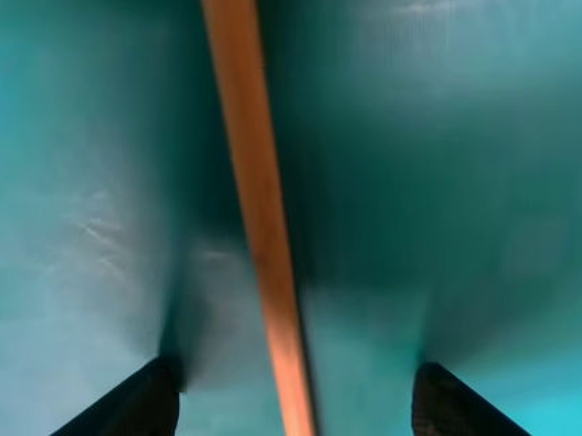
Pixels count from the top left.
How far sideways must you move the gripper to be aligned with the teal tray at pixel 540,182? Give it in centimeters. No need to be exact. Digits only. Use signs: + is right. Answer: 5
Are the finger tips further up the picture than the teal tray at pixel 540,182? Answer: no
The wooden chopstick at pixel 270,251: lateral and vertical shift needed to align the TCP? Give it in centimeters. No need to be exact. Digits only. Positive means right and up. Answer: (0, 3)
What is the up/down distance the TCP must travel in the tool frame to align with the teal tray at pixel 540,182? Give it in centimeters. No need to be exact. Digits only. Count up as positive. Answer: 4
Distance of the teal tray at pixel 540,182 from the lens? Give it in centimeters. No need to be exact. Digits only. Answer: 8
